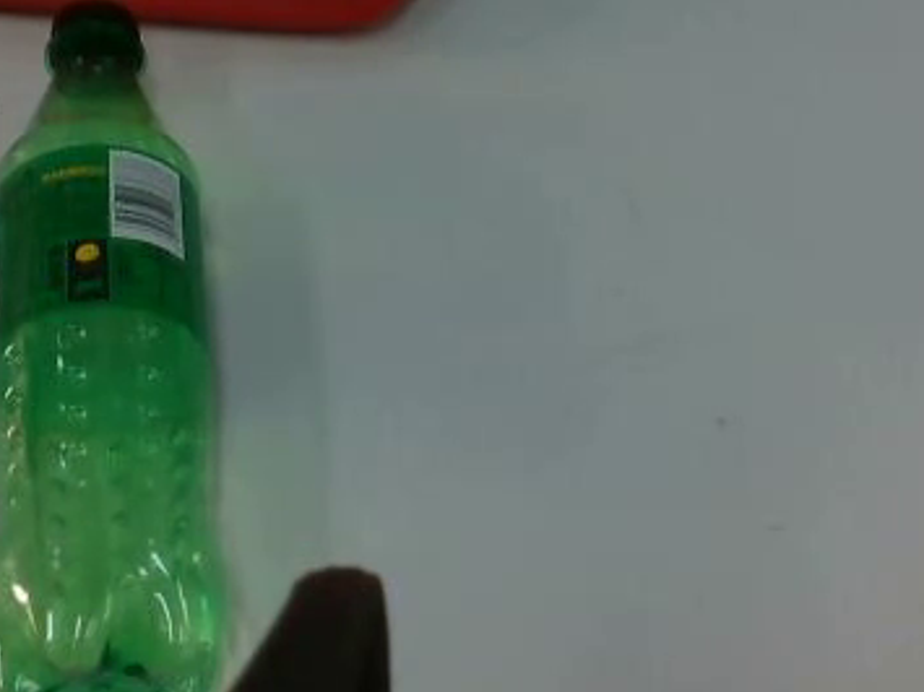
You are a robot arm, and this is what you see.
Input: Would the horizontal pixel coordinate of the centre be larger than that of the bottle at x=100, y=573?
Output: yes
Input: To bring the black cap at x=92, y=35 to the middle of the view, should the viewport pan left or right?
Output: left
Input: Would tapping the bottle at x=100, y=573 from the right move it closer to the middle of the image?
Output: no
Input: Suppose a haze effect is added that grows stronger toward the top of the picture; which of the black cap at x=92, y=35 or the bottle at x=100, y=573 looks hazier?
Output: the black cap
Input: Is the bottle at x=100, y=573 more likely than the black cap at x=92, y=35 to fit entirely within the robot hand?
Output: no
